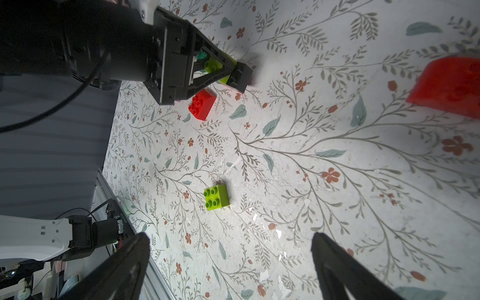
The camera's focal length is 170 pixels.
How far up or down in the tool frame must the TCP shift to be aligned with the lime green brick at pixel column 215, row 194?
0.088 meters down

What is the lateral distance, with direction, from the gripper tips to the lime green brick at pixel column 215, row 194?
0.027 meters to the left

